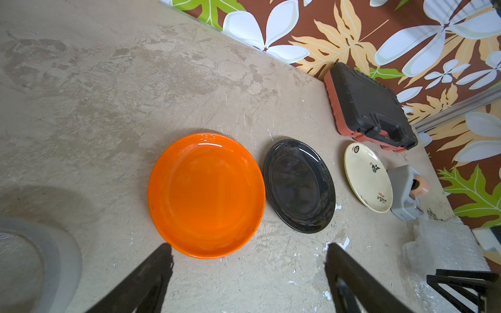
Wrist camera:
Prompt: If the image were mirrored left to right before planning, on which side, right or left, would the cream plate at <369, 181> appear?
Response: Left

Prompt: To remove the cream plate at <369, 181> from the shot by discarding one half, left or right, which half goes?
Response: Right

